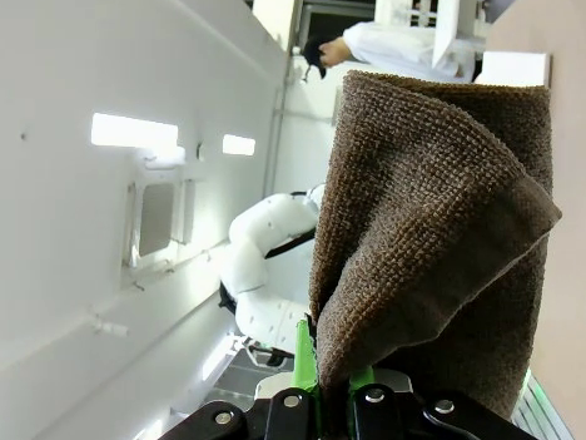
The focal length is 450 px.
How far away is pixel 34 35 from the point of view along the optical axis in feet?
5.923

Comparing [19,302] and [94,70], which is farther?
[94,70]

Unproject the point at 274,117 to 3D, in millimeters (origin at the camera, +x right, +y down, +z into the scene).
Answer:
(-233, -1280, 5622)

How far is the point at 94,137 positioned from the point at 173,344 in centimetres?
199.9

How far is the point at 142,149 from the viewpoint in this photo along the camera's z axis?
9.616ft

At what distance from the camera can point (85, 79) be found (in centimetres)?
224.7

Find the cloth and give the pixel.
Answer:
[435,262]

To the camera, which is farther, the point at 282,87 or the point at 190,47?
the point at 282,87

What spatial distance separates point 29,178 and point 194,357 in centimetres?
274.2

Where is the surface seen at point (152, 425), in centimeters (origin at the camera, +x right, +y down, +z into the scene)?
(-115.4, 166.3, 334.5)

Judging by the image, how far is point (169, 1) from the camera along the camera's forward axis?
2.936 metres

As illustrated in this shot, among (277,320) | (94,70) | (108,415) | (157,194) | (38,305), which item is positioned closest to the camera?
(277,320)

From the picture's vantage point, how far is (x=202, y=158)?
3881 millimetres

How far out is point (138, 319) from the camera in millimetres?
3101

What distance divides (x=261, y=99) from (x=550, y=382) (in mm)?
5018

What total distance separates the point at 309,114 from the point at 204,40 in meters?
2.207

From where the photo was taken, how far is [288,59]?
18.145 ft

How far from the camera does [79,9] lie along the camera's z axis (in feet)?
6.774
